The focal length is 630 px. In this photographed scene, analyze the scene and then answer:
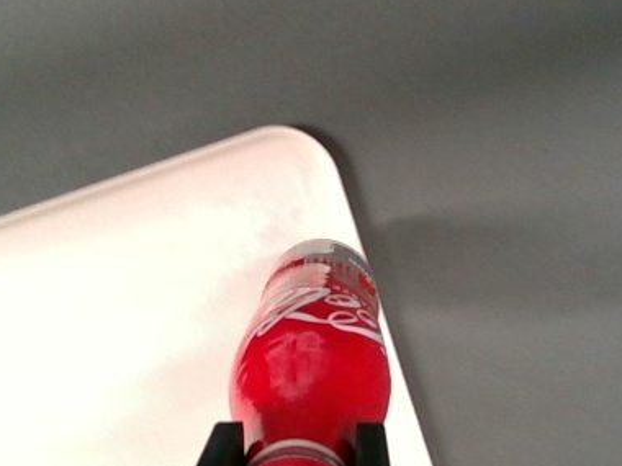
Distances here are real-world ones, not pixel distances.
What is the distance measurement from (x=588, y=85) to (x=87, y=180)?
27.9cm

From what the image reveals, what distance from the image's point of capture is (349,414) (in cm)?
15.3

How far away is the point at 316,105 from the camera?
13.43 inches

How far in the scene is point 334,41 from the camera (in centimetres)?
33.4

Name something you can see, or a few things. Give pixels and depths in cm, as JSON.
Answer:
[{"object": "coke bottle", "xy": [311, 358], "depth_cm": 16.7}]

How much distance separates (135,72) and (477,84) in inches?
7.31

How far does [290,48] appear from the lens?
0.338 m

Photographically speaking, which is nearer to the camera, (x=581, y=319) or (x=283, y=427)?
(x=283, y=427)

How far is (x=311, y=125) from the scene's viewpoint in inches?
13.52

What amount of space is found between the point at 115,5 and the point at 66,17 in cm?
2.9

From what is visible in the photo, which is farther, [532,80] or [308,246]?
[532,80]

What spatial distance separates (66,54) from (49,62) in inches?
0.44

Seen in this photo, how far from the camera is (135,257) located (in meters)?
0.372

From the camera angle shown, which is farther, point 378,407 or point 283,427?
point 378,407

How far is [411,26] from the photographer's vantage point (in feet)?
1.072

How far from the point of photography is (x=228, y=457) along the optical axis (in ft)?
0.438

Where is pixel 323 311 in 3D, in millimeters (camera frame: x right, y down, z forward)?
(4, 23, 188)

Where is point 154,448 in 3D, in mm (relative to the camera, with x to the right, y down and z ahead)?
(-97, 135, 394)
